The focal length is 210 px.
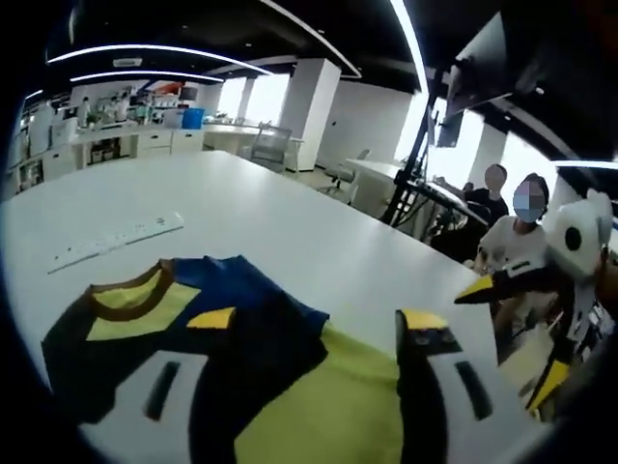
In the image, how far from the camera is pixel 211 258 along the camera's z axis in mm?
251

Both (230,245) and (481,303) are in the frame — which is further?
(230,245)

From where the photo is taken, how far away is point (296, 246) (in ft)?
1.163

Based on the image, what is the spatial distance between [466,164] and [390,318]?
4.472 m

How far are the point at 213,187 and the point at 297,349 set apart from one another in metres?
0.466

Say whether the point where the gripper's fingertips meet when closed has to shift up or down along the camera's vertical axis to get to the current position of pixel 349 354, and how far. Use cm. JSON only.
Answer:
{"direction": "down", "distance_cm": 8.3}

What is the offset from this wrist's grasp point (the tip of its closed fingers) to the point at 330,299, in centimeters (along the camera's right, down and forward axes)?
(2.1, 4.4, 13.7)

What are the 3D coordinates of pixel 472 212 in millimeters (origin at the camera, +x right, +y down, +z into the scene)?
(476, -49, 491)

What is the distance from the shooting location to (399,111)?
3.798 meters

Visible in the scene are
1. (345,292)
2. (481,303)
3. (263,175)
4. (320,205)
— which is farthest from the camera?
(263,175)

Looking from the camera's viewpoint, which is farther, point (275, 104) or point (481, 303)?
point (275, 104)

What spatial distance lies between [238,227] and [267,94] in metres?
5.683

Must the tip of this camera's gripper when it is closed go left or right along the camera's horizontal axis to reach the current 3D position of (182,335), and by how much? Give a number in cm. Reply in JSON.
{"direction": "left", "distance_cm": 5.9}

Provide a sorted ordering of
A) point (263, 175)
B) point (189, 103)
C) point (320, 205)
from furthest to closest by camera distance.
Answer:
1. point (189, 103)
2. point (263, 175)
3. point (320, 205)

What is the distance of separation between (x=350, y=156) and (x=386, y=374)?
481.0 cm

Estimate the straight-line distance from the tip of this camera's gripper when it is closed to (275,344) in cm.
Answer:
8.8

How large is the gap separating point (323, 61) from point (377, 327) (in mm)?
4629

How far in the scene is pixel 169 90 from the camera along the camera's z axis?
337.9 cm

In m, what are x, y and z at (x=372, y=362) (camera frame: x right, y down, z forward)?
(0.059, 0.144, 0.178)

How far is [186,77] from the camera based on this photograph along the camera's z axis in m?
3.972

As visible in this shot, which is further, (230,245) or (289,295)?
(230,245)

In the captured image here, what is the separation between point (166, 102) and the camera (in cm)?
322.5

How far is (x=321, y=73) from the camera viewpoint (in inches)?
130.09

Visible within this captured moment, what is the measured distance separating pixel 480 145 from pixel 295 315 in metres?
4.791

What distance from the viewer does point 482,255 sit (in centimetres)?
80.5

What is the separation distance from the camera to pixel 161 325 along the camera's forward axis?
0.144 meters

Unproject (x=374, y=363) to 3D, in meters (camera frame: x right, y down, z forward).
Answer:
(0.061, 0.145, 0.177)
